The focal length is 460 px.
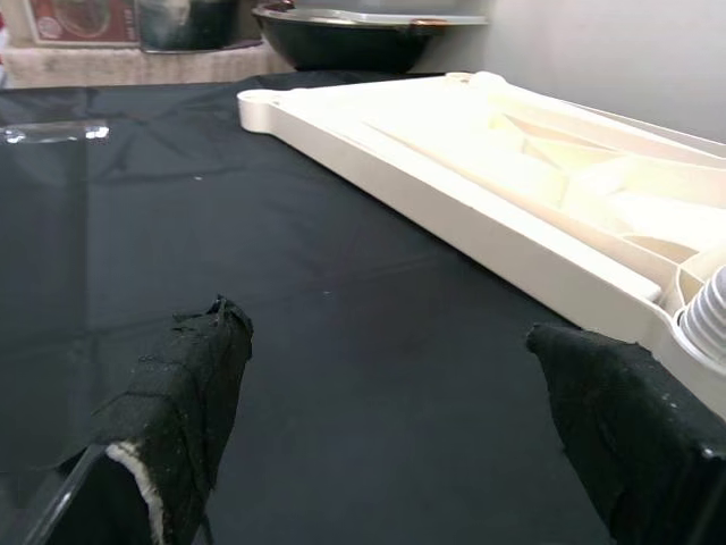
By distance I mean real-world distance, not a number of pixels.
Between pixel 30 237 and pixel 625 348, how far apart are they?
340 millimetres

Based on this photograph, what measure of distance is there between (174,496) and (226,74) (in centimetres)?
108.6

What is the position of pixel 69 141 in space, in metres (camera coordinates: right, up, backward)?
(-0.288, 0.122, -0.447)

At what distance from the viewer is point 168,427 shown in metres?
0.064

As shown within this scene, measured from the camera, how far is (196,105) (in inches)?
23.04

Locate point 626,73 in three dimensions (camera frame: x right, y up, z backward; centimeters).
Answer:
(36.4, 27.3, -64.9)

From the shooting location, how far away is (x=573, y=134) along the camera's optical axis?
49.9 centimetres

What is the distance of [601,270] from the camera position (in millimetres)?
252

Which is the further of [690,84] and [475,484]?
[690,84]

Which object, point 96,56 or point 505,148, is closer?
point 505,148

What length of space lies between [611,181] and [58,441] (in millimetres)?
405

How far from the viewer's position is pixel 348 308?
0.257 metres

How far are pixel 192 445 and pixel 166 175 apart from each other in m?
0.369

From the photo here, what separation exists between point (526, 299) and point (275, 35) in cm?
74.8

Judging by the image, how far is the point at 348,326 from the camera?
243mm

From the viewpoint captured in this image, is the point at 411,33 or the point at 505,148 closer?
the point at 505,148

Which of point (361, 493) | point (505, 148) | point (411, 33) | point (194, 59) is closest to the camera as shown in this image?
point (361, 493)

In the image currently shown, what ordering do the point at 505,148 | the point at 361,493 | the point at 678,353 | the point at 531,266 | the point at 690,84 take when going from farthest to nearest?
the point at 690,84 → the point at 505,148 → the point at 531,266 → the point at 678,353 → the point at 361,493

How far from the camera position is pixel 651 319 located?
223 millimetres

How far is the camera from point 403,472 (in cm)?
17.4

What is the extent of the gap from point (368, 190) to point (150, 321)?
0.211 m

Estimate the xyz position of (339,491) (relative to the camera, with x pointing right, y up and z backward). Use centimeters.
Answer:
(-1.0, -8.1, -16.7)

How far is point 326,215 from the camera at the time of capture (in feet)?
1.151
